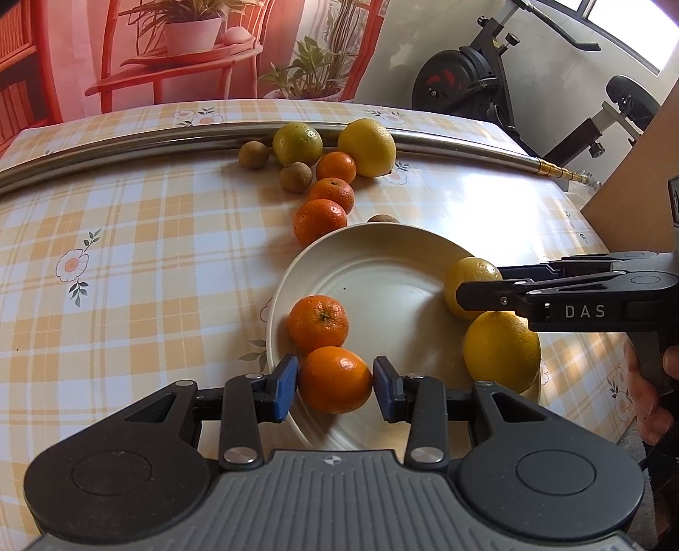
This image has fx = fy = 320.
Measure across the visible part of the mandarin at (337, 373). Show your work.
Physical span ≈ 3.0 cm
Endpoints: (325, 412), (345, 349)
Apparent span = √((345 − 325)² + (412 − 349)²) = 66 px
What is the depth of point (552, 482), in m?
0.042
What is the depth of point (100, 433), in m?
0.056
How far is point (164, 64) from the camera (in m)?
0.484
